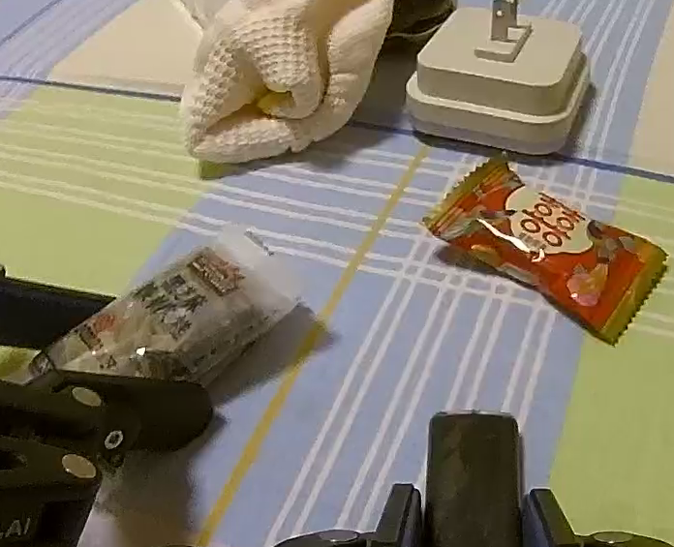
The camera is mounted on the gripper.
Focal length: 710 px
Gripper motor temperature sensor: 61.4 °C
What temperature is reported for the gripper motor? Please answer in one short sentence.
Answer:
The gripper motor temperature is reported as 61.4 °C.
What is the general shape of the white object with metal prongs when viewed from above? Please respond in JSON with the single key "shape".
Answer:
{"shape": "rounded square"}
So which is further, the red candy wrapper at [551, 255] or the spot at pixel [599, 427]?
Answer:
The red candy wrapper at [551, 255] is further away.
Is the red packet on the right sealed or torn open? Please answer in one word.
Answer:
Sealed
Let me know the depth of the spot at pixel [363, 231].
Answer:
Looks like 0.245 meters.
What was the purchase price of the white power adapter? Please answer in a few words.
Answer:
The photo cannot show that.
